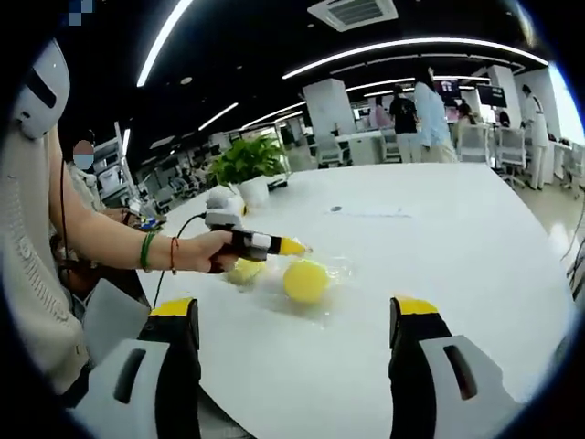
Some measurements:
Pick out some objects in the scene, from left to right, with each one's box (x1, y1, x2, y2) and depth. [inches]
1. white office chair: [154, 186, 174, 213], 185.3 in
2. green potted plant: [210, 135, 284, 207], 31.8 in
3. yellow ball: [227, 259, 265, 285], 16.1 in
4. clear plastic bag: [243, 252, 353, 327], 14.6 in
5. yellow ball: [283, 260, 329, 304], 11.8 in
6. white office chair: [315, 134, 343, 168], 138.1 in
7. white office chair: [380, 128, 401, 163], 105.6 in

